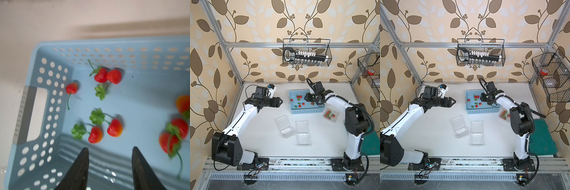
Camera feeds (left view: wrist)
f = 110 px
Prompt: In this image, how far are the gripper's fingertips from the loose strawberries at 114,128 (m)? Just the number.
Response: 0.083

